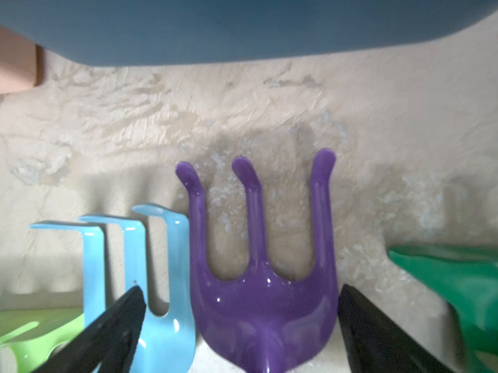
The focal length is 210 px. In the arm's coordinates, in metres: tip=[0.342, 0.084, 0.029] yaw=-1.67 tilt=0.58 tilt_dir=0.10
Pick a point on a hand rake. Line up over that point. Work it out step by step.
Hand rake: pixel (262, 310)
Where the gripper would land: (245, 298)
Offset right in the picture ≈ 0.008 m
Offset up in the picture ≈ -0.003 m
Picture right, in the arm's axes = (cos(yaw), sin(yaw)) = (cos(-1.67), sin(-1.67)) = (-0.099, -0.995)
Picture up, in the arm's axes = (-sin(yaw), cos(yaw)) = (0.995, -0.099)
Move = offset right * picture right + offset up * picture up = 0.008 * (-0.099, -0.995) + (-0.003) * (0.995, -0.099) = (-0.004, -0.008) m
New position = tip + move = (0.342, 0.084) + (-0.004, -0.008) = (0.338, 0.076) m
Length of the move = sqrt((-0.004)^2 + (-0.008)^2) = 0.009 m
Lined up before the move (within 0.02 m)? 0.009 < 0.02, so yes
